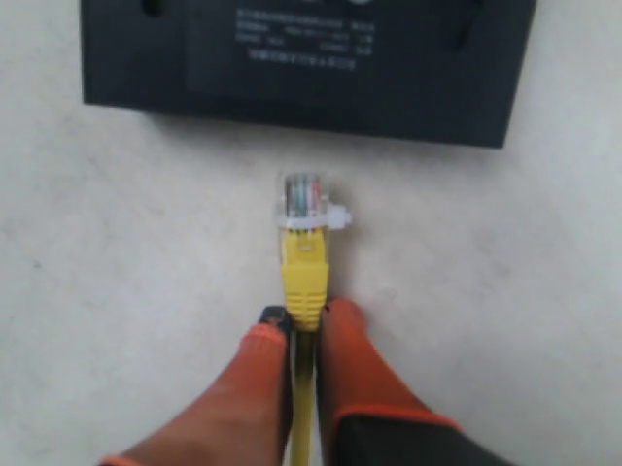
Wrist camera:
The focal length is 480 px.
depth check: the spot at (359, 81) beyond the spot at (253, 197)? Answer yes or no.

no

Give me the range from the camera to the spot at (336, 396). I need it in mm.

Relative to the camera, the spot at (336, 396) sits at a depth of 78 millimetres.

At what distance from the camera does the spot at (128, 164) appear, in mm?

In camera coordinates, the spot at (128, 164) has a depth of 119 millimetres.

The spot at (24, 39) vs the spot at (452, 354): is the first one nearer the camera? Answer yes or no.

yes

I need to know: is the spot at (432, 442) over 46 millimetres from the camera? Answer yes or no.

yes

